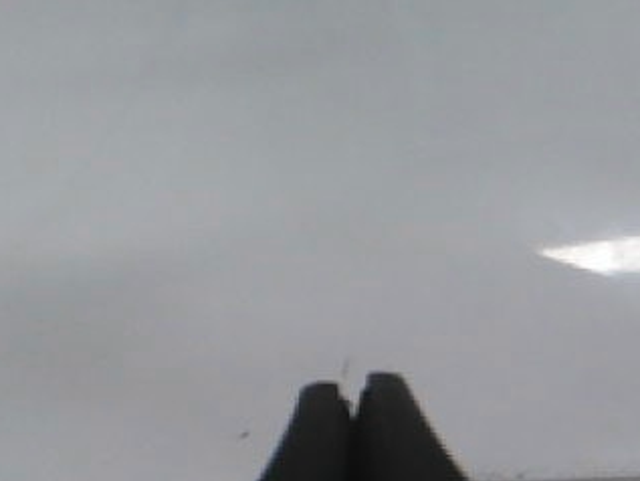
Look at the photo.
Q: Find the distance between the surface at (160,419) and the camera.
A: 20.1 cm
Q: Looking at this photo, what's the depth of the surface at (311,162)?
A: 19.3 cm
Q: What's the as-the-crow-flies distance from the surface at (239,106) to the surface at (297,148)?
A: 1.4 cm
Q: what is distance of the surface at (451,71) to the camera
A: 18.8 cm
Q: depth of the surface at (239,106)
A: 19.5 cm
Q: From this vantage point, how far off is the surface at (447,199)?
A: 19.0 cm
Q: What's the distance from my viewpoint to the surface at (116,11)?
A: 19.6 cm
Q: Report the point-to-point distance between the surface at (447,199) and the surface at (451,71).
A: 2.5 cm
